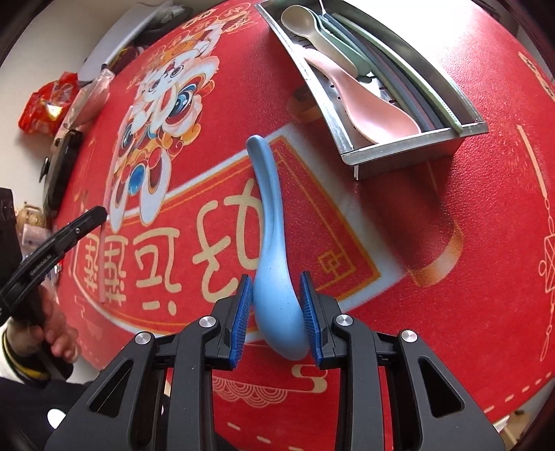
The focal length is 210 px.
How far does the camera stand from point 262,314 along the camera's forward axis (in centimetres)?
11.0

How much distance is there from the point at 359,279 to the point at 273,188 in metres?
0.08

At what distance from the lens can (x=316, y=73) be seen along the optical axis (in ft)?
0.48

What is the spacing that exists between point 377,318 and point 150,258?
194 mm

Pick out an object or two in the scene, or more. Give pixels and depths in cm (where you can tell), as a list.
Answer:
- steel tray (409, 154)
- pink spoon (367, 107): 11.7 cm
- beige spoon (305, 24)
- blue spoon (271, 215): 13.5 cm

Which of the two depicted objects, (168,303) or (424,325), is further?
(168,303)

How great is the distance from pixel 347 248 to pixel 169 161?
0.18m

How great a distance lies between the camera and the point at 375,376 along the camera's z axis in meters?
0.05

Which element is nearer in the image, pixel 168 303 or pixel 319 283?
pixel 319 283

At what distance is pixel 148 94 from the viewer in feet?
0.85

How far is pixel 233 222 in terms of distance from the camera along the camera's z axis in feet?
0.50

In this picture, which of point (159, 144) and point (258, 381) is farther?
point (159, 144)

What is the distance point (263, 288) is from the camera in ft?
0.38

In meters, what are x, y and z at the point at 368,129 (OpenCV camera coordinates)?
(0.057, -0.061, 0.110)

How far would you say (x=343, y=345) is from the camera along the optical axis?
68 millimetres

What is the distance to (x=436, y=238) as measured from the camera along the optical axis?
10.2 cm

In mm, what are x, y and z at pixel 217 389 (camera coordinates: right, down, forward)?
(-45, 128, 134)

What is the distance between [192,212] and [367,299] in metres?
0.14
